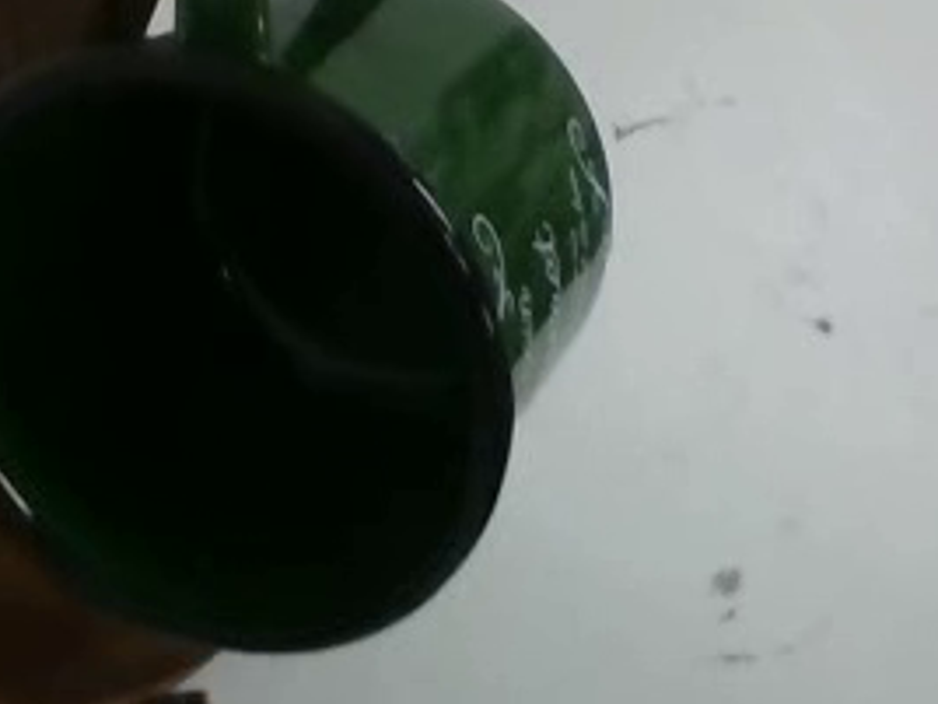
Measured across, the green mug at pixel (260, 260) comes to 10.7 cm.
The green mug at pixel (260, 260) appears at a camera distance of 36.3 cm.
